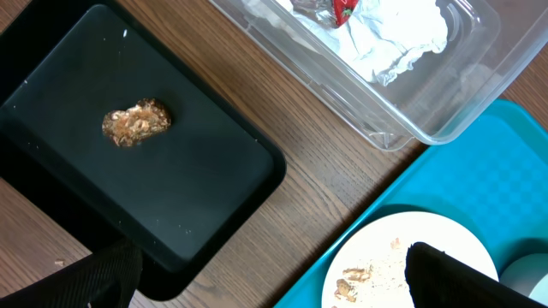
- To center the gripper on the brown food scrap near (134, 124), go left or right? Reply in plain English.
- From the hand's current position, the brown food scrap near (134, 124) is to the left.
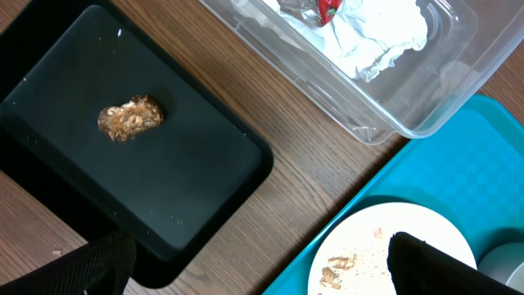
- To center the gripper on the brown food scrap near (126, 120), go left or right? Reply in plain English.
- From the hand's current position, the brown food scrap near (126, 120) is to the left.
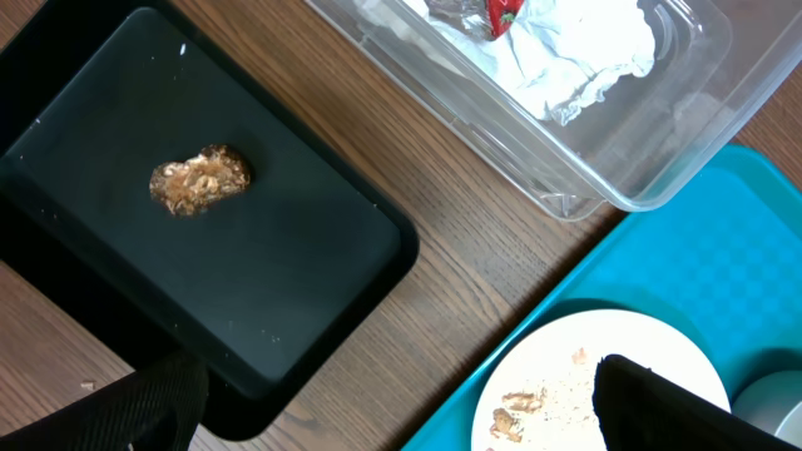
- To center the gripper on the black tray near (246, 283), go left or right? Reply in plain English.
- From the hand's current position, the black tray near (246, 283) is to the left.
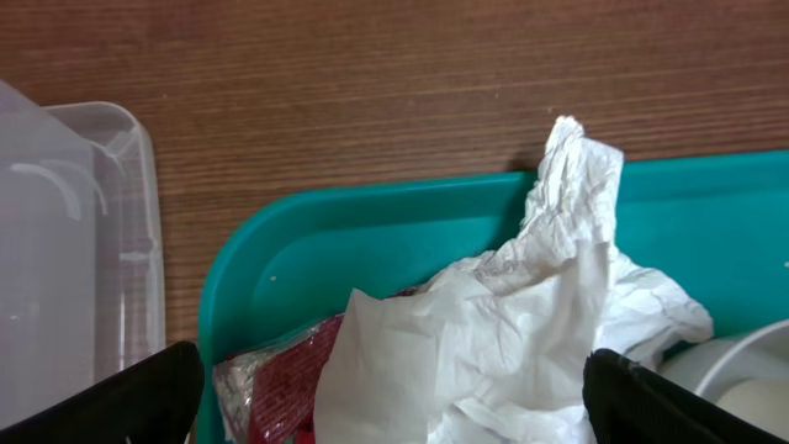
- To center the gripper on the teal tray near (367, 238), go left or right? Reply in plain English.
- From the hand's current position, the teal tray near (367, 238) is to the left.
